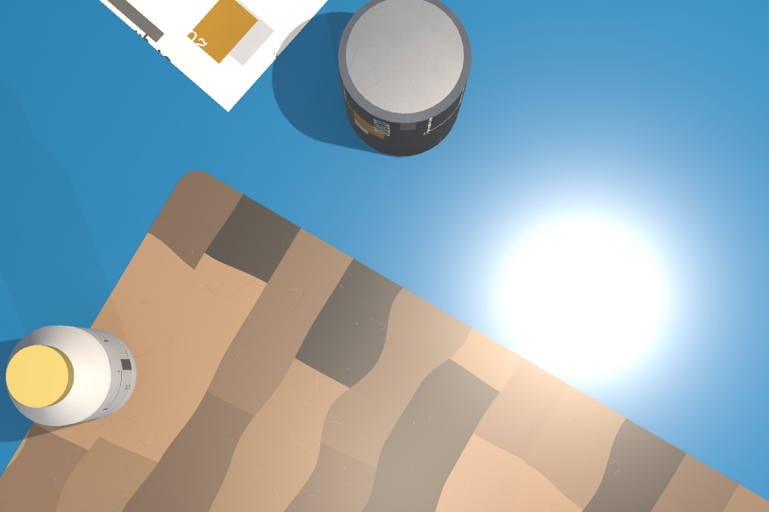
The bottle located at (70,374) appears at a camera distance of 68.4 cm.
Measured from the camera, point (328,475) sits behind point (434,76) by 10.6 cm.
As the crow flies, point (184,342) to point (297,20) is 19.7 cm.
